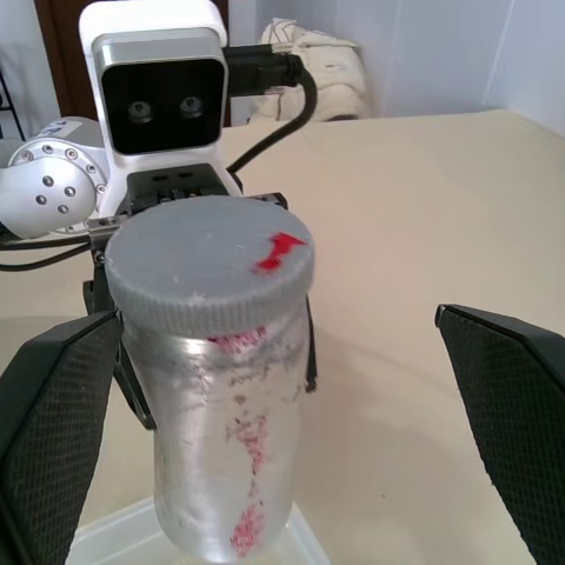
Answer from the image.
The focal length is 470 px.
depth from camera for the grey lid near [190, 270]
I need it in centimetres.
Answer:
9.7
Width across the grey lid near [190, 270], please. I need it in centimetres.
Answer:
4.5
